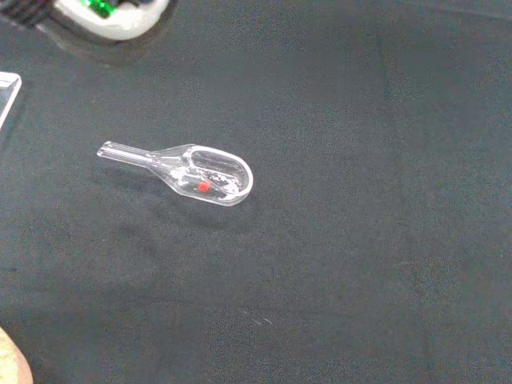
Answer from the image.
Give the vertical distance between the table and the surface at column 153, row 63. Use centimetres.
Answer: 0.0 centimetres.
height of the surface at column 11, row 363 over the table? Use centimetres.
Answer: 2.8 centimetres.
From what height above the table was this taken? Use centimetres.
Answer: 28.0 centimetres.
